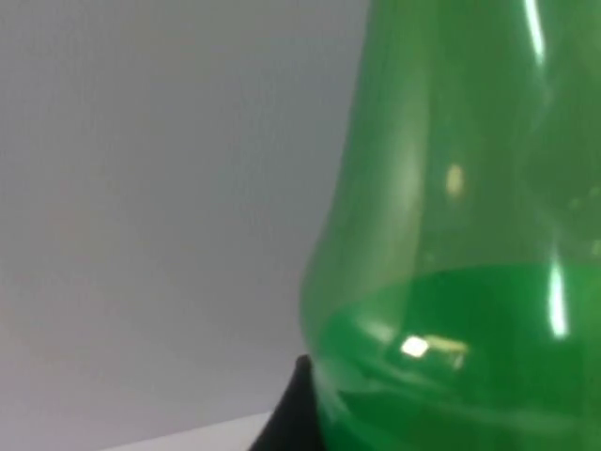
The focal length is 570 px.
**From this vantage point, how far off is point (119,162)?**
26.1 cm or so.

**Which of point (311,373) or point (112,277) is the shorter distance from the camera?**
Pretty sure it's point (311,373).

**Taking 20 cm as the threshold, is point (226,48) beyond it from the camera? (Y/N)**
Y

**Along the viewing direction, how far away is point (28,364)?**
It's roughly 28.3 cm from the lens.

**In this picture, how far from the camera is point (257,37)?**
Maybe 25.5 cm.

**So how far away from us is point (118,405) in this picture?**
Roughly 30.1 cm.

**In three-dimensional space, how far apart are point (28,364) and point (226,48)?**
Straight line: 17.9 cm.

